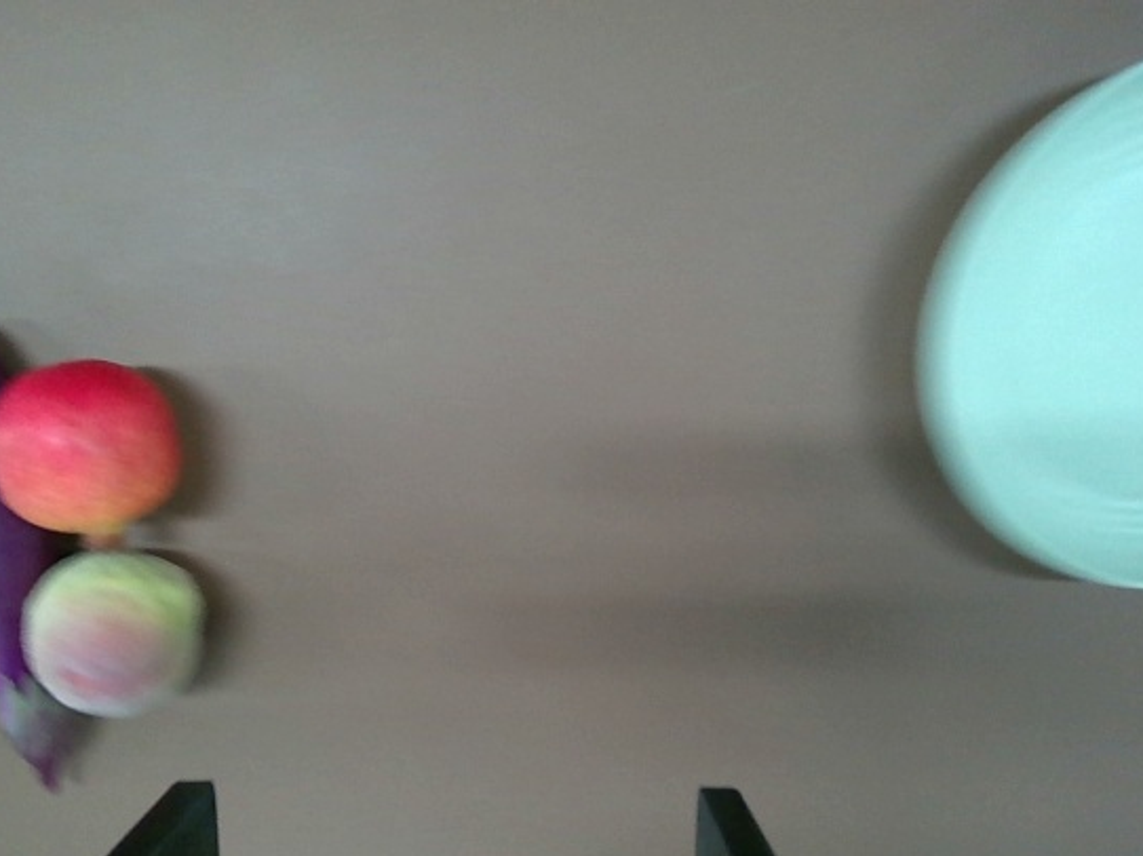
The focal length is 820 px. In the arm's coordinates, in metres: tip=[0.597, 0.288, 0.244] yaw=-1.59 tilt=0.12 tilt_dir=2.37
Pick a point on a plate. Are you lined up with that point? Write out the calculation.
Plate: pixel (1053, 317)
Where the gripper would land: (531, 531)
Gap right in the image ≈ 0.230 m
Gap up in the image ≈ 0.098 m
Image right, in the arm's axes = (cos(yaw), sin(yaw)) = (cos(-1.59), sin(-1.59)) = (-0.019, -1.000)
Image up, in the arm's axes = (-sin(yaw), cos(yaw)) = (1.000, -0.019)
Move = gap right × image right + gap up × image up = 0.230 × (-0.019, -1.000) + 0.098 × (1.000, -0.019) = (0.094, -0.232) m
Goal = tip + move = (0.597, 0.288) + (0.094, -0.232) = (0.691, 0.056) m
Length of the move = √(0.094² + (-0.232)²) = 0.250 m
Lined up (within 0.02 m)? 0.250 ≥ 0.02, so no
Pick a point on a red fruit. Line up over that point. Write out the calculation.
Red fruit: pixel (79, 433)
Where the gripper would land: (531, 531)
Gap right in the image ≈ -0.183 m
Gap up in the image ≈ 0.057 m
Image right, in the arm's axes = (cos(yaw), sin(yaw)) = (cos(-1.59), sin(-1.59)) = (-0.019, -1.000)
Image up, in the arm's axes = (-sin(yaw), cos(yaw)) = (1.000, -0.019)
Move = gap right × image right + gap up × image up = -0.183 × (-0.019, -1.000) + 0.057 × (1.000, -0.019) = (0.060, 0.182) m
Goal = tip + move = (0.597, 0.288) + (0.060, 0.182) = (0.657, 0.470) m
Length of the move = √(0.060² + 0.182²) = 0.192 m
Lined up already (within 0.02 m)? 0.192 ≥ 0.02, so no
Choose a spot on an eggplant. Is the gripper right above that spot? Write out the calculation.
Eggplant: pixel (9, 553)
Where the gripper would land: (531, 531)
Gap right in the image ≈ -0.244 m
Gap up in the image ≈ -0.003 m
Image right, in the arm's axes = (cos(yaw), sin(yaw)) = (cos(-1.59), sin(-1.59)) = (-0.019, -1.000)
Image up, in the arm's axes = (-sin(yaw), cos(yaw)) = (1.000, -0.019)
Move = gap right × image right + gap up × image up = -0.244 × (-0.019, -1.000) + (-0.003) × (1.000, -0.019) = (0.002, 0.244) m
Goal = tip + move = (0.597, 0.288) + (0.002, 0.244) = (0.599, 0.532) m
Length of the move = √(0.002² + 0.244²) = 0.244 m
Lined up (within 0.02 m)? 0.244 ≥ 0.02, so no
